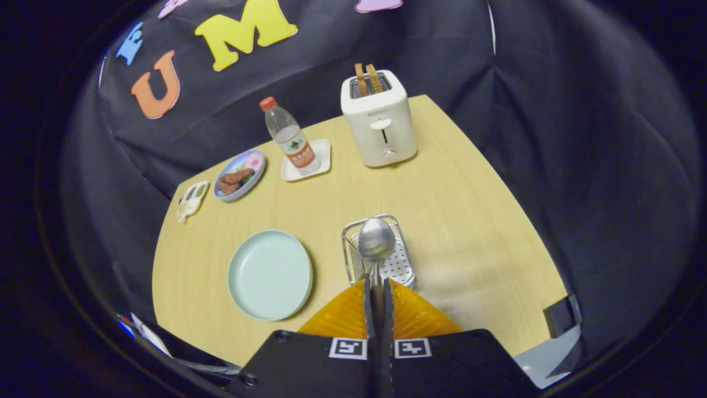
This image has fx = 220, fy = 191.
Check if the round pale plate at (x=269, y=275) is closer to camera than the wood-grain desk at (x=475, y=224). no
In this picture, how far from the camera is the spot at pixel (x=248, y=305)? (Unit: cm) 32.1 centimetres
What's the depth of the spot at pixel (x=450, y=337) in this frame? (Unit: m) 0.061 metres
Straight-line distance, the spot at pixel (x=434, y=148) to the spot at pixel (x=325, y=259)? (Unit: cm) 34.4 centimetres
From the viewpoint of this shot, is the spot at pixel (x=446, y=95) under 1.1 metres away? yes
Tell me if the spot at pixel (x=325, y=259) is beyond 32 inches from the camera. no
